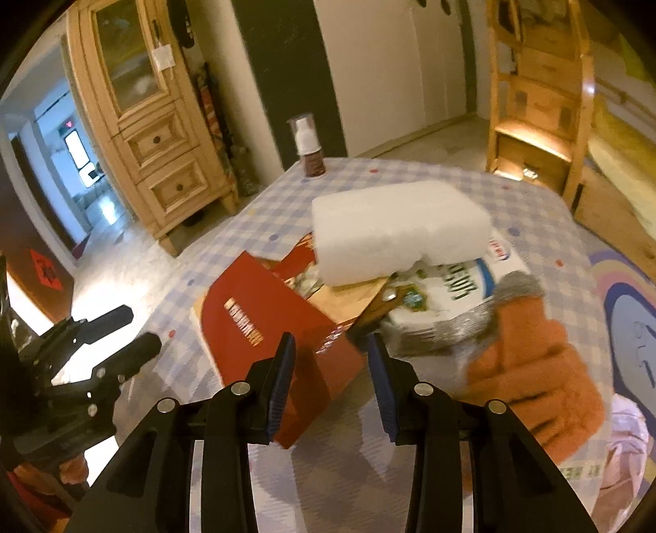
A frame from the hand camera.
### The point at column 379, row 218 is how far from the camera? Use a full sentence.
The z-distance from the camera to the point at column 379, row 218 is 13.3 cm.

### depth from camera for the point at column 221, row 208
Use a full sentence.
The camera sees the point at column 221, row 208 at a depth of 128.3 cm.

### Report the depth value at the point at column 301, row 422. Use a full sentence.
In this image, the depth of the point at column 301, row 422 is roughly 11.4 cm.

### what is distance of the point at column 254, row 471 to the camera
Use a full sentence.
From where the picture was taken, the point at column 254, row 471 is about 11.7 cm away.

